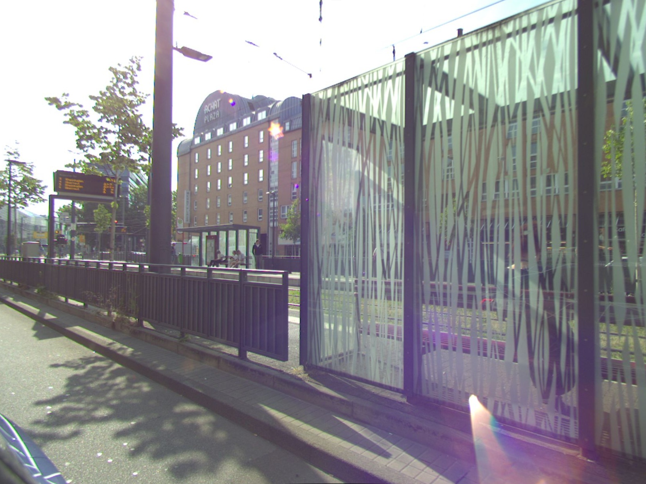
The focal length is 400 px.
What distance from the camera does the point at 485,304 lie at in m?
11.3

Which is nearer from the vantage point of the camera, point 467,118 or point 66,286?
point 467,118

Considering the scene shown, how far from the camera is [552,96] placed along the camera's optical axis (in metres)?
2.35

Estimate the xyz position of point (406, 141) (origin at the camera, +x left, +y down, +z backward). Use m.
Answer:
(-0.65, -0.76, -3.12)

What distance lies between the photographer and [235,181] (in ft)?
207

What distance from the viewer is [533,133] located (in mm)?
2472

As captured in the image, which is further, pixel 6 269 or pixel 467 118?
pixel 6 269

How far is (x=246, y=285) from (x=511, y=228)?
16.7 meters

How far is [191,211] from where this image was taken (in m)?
73.1

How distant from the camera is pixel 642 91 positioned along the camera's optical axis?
2.06 m

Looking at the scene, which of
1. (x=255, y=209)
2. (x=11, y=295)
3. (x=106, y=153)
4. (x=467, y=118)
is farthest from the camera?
(x=255, y=209)

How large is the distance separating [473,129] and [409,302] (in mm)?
9706

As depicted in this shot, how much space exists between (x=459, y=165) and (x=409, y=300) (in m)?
10.1

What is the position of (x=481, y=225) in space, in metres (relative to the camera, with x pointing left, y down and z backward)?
(-1.08, -0.11, -2.70)

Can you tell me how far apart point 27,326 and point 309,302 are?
21.5 ft

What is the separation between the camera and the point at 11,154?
17.8 meters

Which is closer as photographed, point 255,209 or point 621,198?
point 621,198

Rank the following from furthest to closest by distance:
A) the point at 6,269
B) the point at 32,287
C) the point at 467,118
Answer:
1. the point at 6,269
2. the point at 32,287
3. the point at 467,118

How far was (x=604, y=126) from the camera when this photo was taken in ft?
7.16

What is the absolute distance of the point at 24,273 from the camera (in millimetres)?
12813

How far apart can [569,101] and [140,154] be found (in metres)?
9.36

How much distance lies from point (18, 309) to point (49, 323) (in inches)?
118

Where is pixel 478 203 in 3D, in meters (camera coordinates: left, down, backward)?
(-1.05, -0.25, -2.68)
